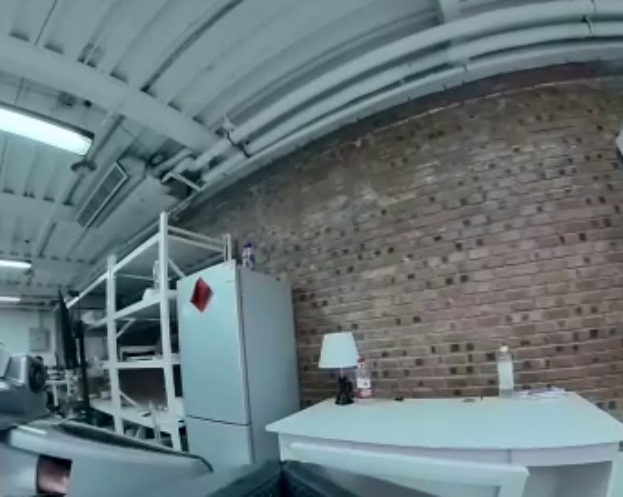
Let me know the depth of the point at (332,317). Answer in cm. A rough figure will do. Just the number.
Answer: 168
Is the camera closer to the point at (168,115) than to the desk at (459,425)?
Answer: No.
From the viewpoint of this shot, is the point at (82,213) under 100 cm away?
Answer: No.
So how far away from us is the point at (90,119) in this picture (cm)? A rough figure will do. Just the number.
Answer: 178
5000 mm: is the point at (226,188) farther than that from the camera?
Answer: No.
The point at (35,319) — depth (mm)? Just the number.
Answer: 3756
